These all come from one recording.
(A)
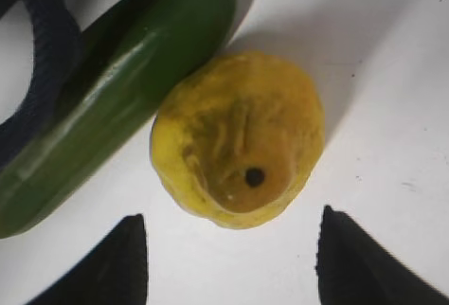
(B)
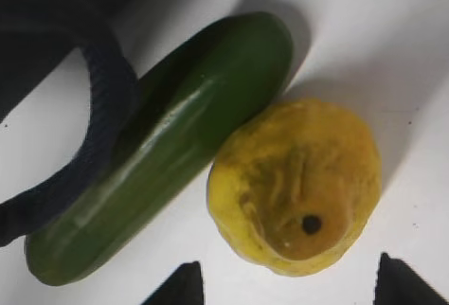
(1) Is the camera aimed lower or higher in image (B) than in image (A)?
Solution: Higher.
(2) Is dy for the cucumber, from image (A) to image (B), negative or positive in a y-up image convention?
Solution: Negative.
